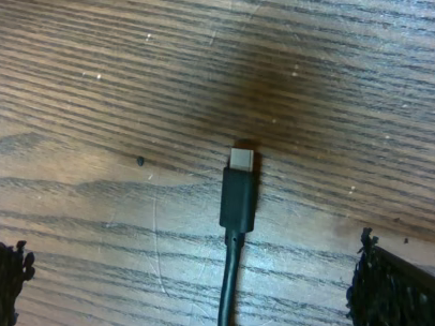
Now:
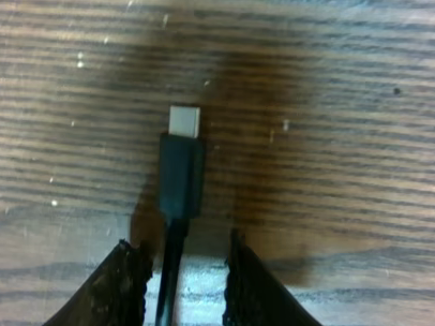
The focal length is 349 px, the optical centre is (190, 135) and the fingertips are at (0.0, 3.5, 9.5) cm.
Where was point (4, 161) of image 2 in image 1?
[203, 142]
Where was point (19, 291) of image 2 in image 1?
[181, 254]
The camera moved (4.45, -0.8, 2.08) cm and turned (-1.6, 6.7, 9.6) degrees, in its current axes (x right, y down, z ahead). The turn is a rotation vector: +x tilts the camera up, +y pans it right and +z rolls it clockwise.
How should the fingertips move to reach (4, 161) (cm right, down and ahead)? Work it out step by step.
Match in image 1: (203, 142)
Lens distortion: small
Without the rotation = (203, 142) rotated by (1.6, -6.7, -9.6) degrees = (162, 133)
Shift in x = 162 - 4 = 158 px
Pixels from centre = 162 - 190 = -28 px
Depth = (focal length * move right - pixels from centre * move ahead) / shift = (349 * 4.45 - (-28) * 2.08) / 158 = (1553.05 - (-58.24)) / 158 = 1611.29 / 158 = 10.2 cm
Right of the camera = (x - centre x) * depth / focal length = (4 - 190) * 10.2 / 349 = -5.4 cm
Down from the camera = (y - centre y) * depth / focal length = (161 - 135) * 10.2 / 349 = 0.8 cm
From the fingertips = (right, down, depth) - fingertips = (-5.4, 0.8, 10.2) - (0.0, 3.5, 9.5) = (-5.4, -2.7, 0.7) cm
Between the fingers? no
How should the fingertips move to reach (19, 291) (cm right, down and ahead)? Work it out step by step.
Match in image 1: (181, 254)
Lens distortion: small
Without the rotation = (181, 254) rotated by (1.6, -6.7, -9.6) degrees = (160, 247)
Shift in x = 160 - 19 = 141 px
Pixels from centre = 160 - 190 = -30 px
Depth = (focal length * move right - pixels from centre * move ahead) / shift = (349 * 4.45 - (-30) * 2.08) / 141 = (1553.05 - (-62.4)) / 141 = 1615.45 / 141 = 11.5 cm
Right of the camera = (x - centre x) * depth / focal length = (19 - 190) * 11.5 / 349 = -5.6 cm
Down from the camera = (y - centre y) * depth / focal length = (291 - 135) * 11.5 / 349 = 5.1 cm
From the fingertips = (right, down, depth) - fingertips = (-5.6, 5.1, 11.5) - (0.0, 3.5, 9.5) = (-5.6, 1.6, 2.0) cm
Between the fingers? no
